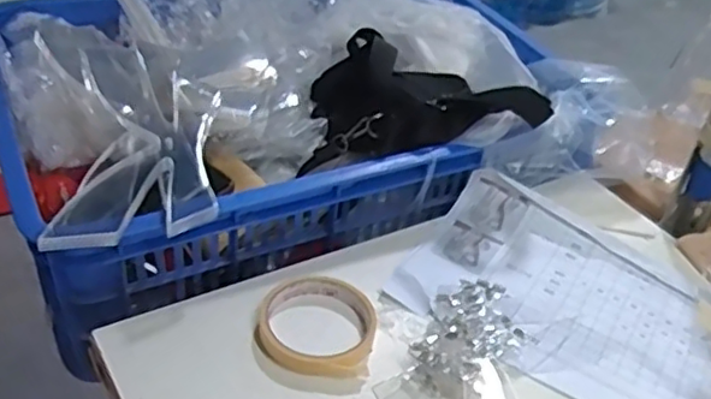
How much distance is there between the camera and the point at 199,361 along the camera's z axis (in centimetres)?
50.7

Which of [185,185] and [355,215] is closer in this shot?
[185,185]

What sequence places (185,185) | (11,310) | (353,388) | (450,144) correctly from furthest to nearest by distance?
(11,310), (450,144), (185,185), (353,388)

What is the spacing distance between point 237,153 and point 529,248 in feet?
0.944

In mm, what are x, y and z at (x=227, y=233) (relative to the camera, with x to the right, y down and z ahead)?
(-109, 29, 607)

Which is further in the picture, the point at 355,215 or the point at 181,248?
the point at 355,215

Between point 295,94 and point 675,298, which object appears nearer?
point 675,298

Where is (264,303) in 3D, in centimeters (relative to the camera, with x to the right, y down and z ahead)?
(-7.1, 8.1, 55.3)

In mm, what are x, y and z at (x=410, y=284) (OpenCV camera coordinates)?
(46, 71, 595)

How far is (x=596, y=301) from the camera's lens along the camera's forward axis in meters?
0.607

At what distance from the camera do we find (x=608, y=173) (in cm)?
71.9

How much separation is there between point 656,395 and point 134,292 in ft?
1.374

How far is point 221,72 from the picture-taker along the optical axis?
701 mm

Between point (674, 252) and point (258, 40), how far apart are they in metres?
0.466

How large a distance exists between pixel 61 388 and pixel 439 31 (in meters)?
0.940

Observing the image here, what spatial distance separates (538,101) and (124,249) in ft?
1.280

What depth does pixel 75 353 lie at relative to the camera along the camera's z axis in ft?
1.968

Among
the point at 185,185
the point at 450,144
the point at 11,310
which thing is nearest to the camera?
the point at 185,185

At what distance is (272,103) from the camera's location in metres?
0.673

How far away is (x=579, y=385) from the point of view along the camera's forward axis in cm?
53.6

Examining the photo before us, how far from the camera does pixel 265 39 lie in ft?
2.452

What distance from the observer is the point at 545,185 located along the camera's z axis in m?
0.704

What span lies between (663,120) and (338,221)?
1.248 ft
